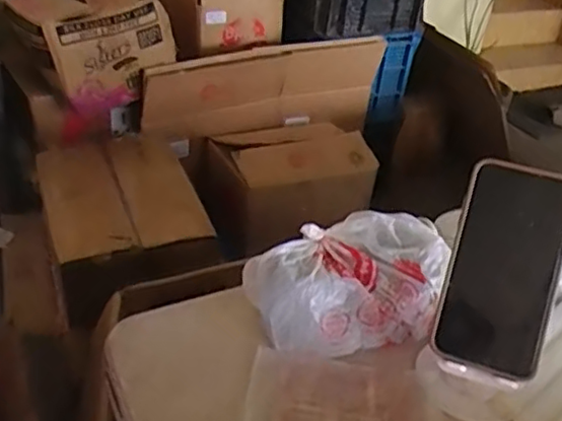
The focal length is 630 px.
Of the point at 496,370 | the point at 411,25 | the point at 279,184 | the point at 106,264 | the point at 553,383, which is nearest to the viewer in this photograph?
the point at 496,370

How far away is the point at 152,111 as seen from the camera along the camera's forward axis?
5.424ft

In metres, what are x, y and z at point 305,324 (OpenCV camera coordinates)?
(0.021, 0.096, 0.545)

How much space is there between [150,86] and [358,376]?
1.231m

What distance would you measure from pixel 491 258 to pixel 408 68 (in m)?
1.699

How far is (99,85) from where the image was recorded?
157.8cm

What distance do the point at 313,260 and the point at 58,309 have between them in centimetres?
89.9

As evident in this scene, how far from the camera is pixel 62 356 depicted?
1.266 m

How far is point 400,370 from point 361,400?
55mm

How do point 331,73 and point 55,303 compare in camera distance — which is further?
point 331,73

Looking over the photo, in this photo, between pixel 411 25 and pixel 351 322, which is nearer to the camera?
pixel 351 322

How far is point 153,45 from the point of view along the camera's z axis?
1587 millimetres

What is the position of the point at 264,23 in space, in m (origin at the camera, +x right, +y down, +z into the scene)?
(-0.052, -0.583, 1.958)

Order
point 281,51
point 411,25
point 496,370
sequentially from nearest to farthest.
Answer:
point 496,370, point 281,51, point 411,25

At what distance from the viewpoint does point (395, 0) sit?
6.397 ft

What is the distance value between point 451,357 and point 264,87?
1425 millimetres

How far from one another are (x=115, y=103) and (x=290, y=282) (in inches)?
46.41

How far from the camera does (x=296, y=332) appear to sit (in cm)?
54.7

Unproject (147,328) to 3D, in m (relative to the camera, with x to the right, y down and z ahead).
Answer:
(-0.120, 0.105, 0.574)

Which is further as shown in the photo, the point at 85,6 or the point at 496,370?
the point at 85,6

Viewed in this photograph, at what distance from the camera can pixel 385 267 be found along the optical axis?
584 mm

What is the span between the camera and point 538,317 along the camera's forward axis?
0.489m

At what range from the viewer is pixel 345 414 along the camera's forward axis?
1.667 feet
